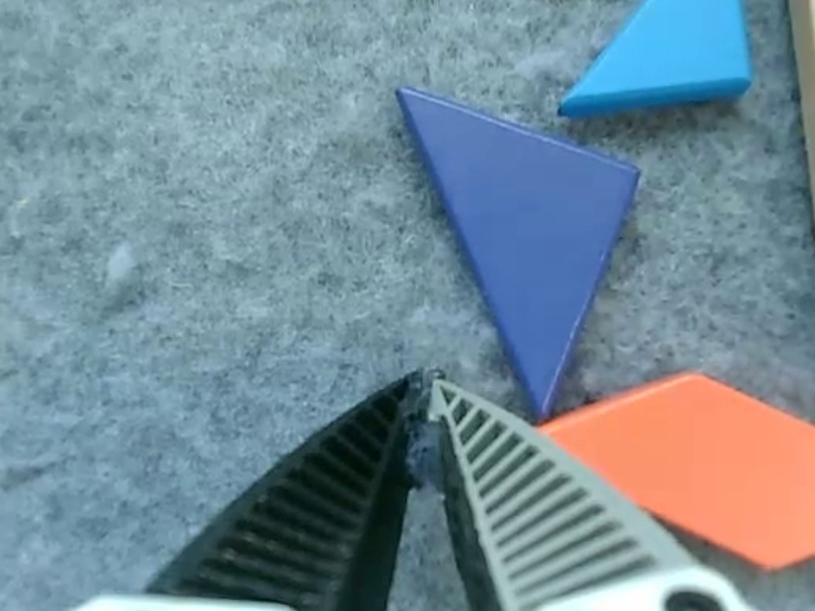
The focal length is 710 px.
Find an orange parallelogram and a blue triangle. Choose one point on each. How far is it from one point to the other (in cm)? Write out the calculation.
Orange parallelogram: pixel (736, 470), depth ~ 12.0 cm
Blue triangle: pixel (535, 201), depth ~ 12.6 cm
Offset across the image ~ 5.6 cm
Depth offset = 12.6 - 12.0 = 0.6 cm
Distance = sqrt(offset across the image**2 + depth offset**2) = sqrt(5.6**2 + 0.6**2) = 5.6 cm
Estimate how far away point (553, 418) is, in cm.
13.2
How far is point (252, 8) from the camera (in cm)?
14.3
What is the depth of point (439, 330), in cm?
13.6
